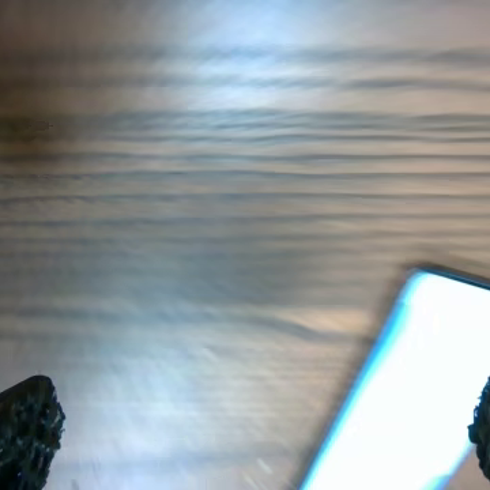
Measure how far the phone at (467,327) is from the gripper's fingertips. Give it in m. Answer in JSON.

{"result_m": 0.124}

